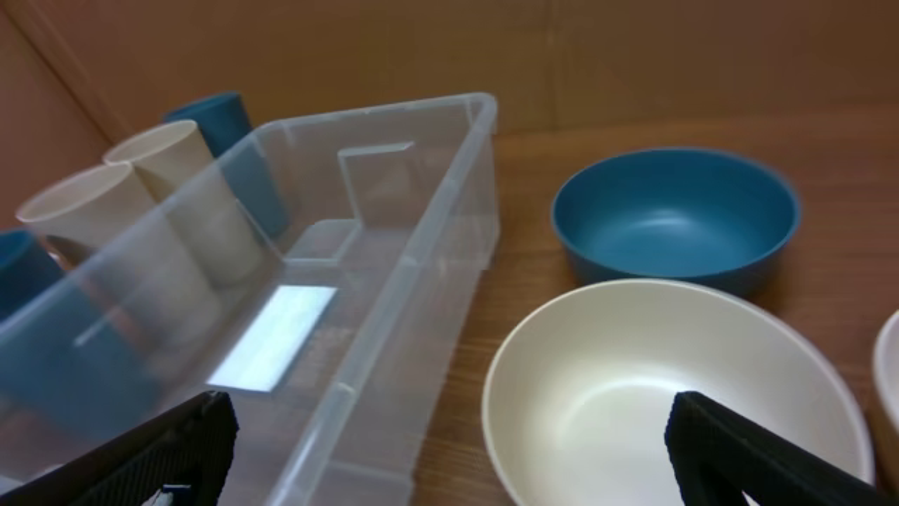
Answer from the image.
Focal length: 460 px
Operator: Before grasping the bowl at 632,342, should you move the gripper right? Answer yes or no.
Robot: Yes
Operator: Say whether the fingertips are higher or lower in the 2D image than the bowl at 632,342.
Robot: Lower
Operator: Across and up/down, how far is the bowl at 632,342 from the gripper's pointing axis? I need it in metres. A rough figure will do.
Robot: Right 0.12m / down 0.11m
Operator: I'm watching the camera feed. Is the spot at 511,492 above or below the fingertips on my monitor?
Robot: Below
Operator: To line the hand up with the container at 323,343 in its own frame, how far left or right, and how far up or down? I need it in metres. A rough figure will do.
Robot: Left 0.11m / down 0.17m
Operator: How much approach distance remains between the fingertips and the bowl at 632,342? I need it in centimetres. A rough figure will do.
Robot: Approximately 17cm
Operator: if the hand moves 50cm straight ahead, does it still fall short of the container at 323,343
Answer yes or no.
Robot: No
